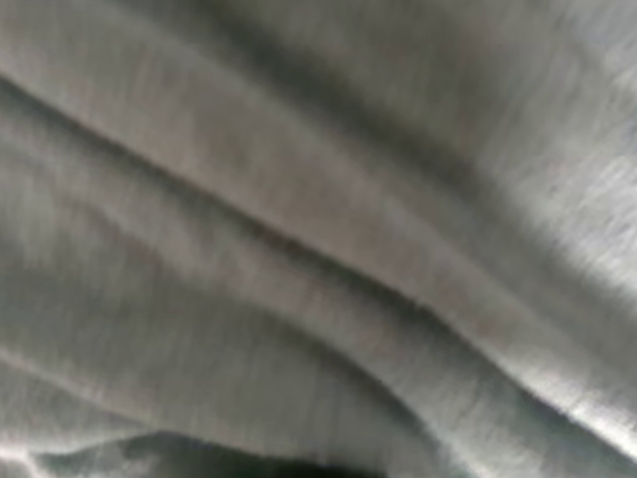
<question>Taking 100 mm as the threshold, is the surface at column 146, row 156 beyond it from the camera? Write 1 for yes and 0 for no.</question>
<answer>0</answer>
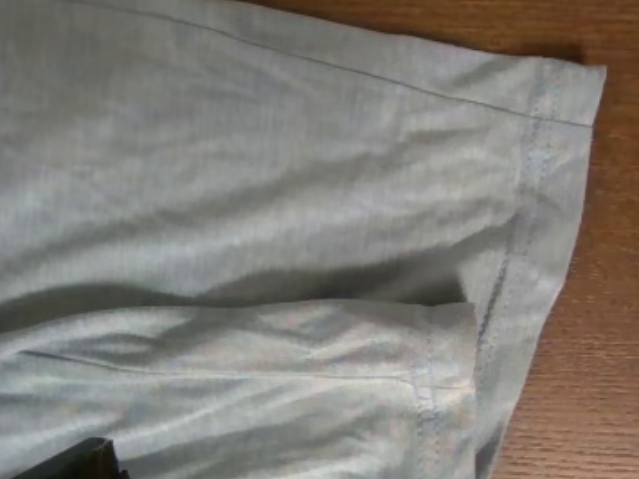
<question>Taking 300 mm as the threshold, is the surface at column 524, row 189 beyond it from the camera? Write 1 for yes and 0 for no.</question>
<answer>0</answer>
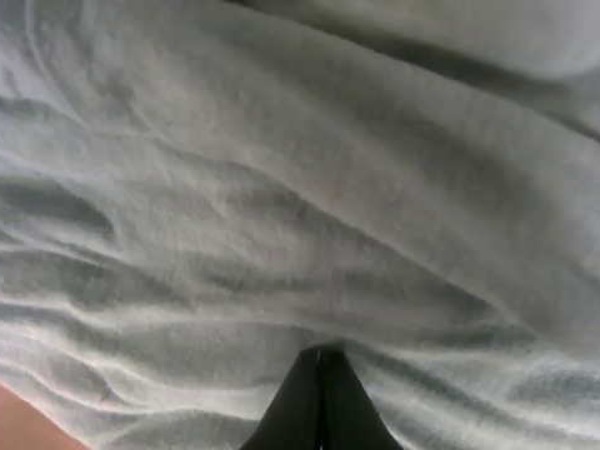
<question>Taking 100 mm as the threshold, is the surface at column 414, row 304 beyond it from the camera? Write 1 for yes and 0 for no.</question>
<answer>0</answer>
